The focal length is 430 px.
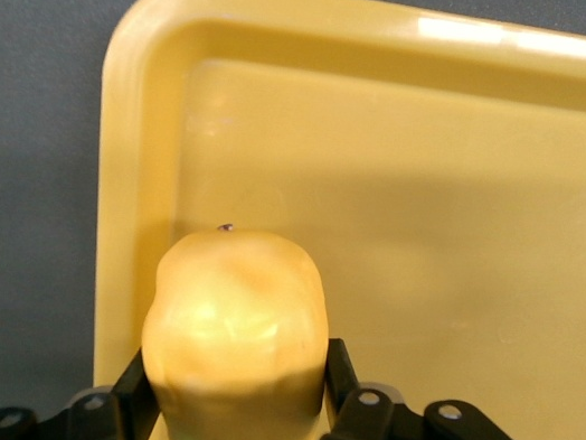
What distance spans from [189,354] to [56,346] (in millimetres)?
111

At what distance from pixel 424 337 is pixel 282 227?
91mm

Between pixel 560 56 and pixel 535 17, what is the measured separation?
0.092ft

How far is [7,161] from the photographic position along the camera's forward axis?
0.167 m

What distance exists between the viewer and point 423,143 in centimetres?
18.8

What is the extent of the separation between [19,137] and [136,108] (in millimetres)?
60

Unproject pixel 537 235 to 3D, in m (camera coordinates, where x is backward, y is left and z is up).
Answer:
(-0.209, -0.115, -0.007)

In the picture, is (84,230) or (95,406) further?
(84,230)

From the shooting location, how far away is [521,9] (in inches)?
7.05

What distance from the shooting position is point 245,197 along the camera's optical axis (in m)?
0.182

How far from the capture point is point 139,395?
127mm

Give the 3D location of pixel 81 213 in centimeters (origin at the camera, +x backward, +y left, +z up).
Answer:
(-17.7, 8.9, 0.3)

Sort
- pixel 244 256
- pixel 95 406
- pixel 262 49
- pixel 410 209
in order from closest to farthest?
pixel 95 406, pixel 244 256, pixel 262 49, pixel 410 209

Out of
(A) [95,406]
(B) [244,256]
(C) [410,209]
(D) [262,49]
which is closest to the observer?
(A) [95,406]

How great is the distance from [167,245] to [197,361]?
7.3 cm

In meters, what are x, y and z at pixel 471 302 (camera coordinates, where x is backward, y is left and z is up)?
(-0.214, -0.086, -0.040)

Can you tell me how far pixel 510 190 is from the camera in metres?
0.201

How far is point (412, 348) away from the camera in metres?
0.216

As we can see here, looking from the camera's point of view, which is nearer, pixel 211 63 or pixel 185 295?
pixel 185 295

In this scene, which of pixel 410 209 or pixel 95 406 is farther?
pixel 410 209

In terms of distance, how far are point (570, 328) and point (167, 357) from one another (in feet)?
0.679

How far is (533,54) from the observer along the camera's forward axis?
6.39 inches

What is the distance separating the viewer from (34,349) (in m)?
0.191
